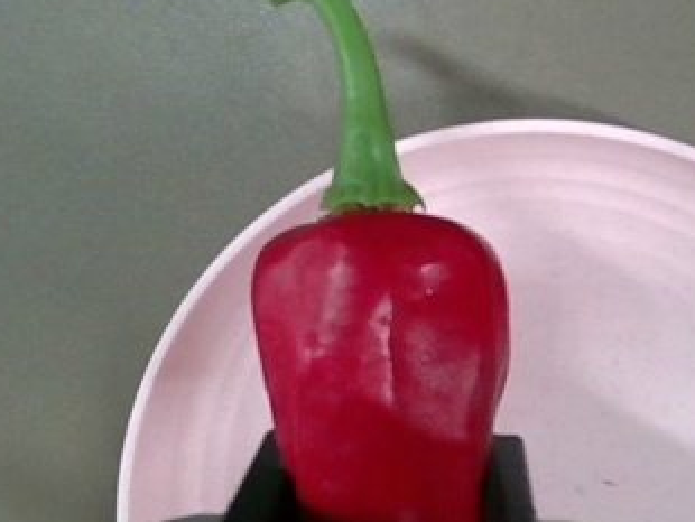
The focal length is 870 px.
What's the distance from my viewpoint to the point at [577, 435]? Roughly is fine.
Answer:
Depth: 8 in.
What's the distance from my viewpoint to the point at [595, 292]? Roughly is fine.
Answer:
Depth: 8 in.
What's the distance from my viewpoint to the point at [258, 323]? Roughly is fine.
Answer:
Depth: 6 in.
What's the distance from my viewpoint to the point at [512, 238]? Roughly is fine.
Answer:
Depth: 8 in.
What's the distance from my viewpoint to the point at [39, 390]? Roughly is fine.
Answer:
Depth: 10 in.
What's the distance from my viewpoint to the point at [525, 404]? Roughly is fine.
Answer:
Depth: 8 in.
